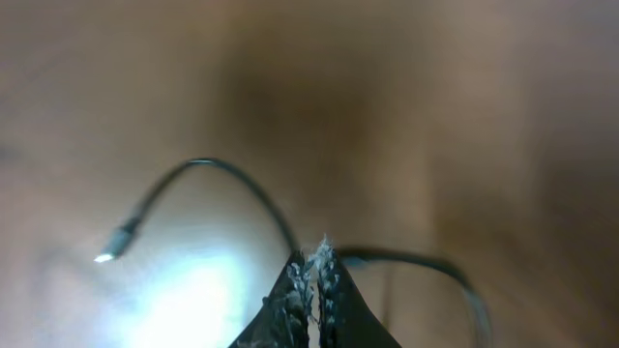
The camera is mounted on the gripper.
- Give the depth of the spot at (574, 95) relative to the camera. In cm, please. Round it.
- The camera is 22 centimetres from the spot at (574, 95).
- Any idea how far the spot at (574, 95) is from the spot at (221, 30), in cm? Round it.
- Roughly 28 centimetres.
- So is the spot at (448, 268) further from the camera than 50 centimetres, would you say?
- Nope.
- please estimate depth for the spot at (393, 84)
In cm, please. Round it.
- It's roughly 24 centimetres from the lens.
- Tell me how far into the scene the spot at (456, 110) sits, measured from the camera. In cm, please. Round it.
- It's about 23 centimetres away.
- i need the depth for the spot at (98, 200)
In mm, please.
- Roughly 250 millimetres.
